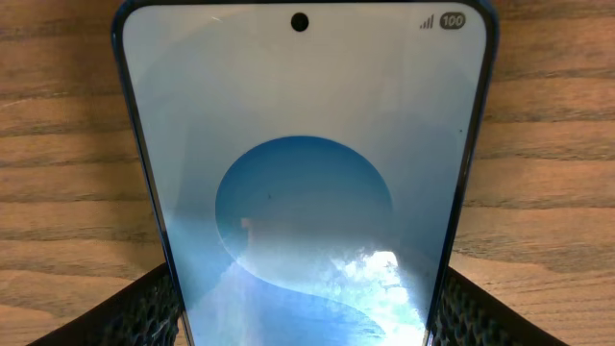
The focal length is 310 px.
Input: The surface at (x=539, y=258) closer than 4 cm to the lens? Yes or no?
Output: No
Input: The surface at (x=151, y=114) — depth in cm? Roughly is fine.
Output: 7
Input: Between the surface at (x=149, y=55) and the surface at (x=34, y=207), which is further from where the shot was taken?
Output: surface at (x=34, y=207)
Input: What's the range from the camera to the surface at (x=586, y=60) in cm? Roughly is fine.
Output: 7
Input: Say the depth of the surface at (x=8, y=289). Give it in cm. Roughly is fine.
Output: 10
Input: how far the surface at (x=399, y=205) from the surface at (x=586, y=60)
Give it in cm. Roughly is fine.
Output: 5
